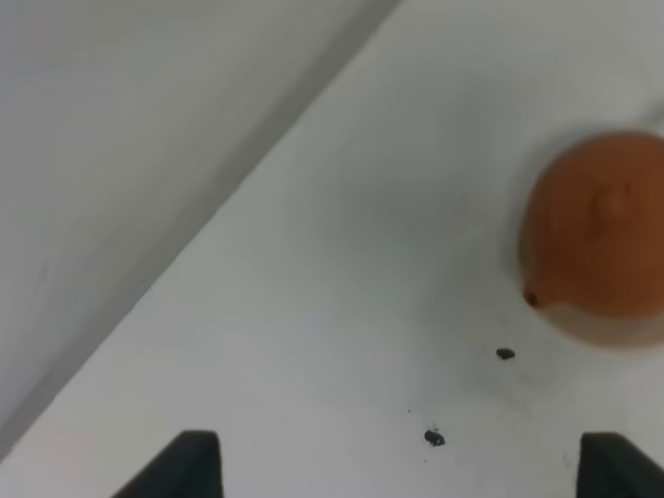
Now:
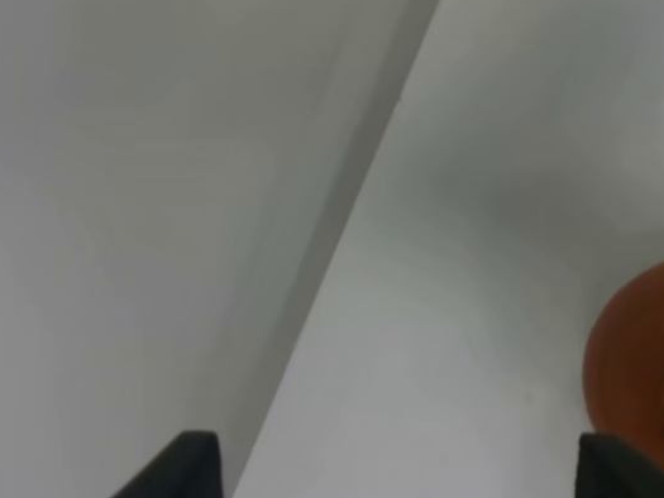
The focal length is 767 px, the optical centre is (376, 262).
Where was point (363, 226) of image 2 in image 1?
[349, 78]
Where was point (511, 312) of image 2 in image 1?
[459, 171]
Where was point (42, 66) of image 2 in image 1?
out of view
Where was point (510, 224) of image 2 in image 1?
[478, 103]
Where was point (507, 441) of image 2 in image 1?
[427, 267]
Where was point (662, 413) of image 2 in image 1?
[584, 221]
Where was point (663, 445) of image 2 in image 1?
[578, 243]
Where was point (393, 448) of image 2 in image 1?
[325, 260]
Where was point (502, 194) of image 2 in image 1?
[479, 79]
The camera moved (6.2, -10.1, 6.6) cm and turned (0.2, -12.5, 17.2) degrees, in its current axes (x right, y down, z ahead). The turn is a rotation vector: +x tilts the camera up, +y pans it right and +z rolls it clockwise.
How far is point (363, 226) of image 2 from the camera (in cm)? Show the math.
Match in image 1: (349, 78)
Lens distortion: small
Without the rotation = (349, 78) rotated by (-0.2, 12.5, -17.2) degrees = (461, 70)
Parallax in y = 70 - 226 = -156 px
Pixels from centre = 70 - 262 = -192 px
Depth = (focal length * move down - pixels from centre * move ahead) / parallax = (767 * (-10.1) - (-192) * 6.6) / (-156) = (-7746.7 - (-1267.2)) / (-156) = -6479.5 / (-156) = 41.5 cm
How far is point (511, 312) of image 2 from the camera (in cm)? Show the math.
Match in image 1: (459, 171)
Lens distortion: small
Without the rotation = (459, 171) rotated by (-0.2, 12.5, -17.2) degrees = (600, 123)
Parallax in y = 123 - 312 = -189 px
Pixels from centre = 123 - 262 = -139 px
Depth = (focal length * move down - pixels from centre * move ahead) / parallax = (767 * (-10.1) - (-139) * 6.6) / (-189) = (-7746.7 - (-917.4)) / (-189) = -6829.3 / (-189) = 36.1 cm
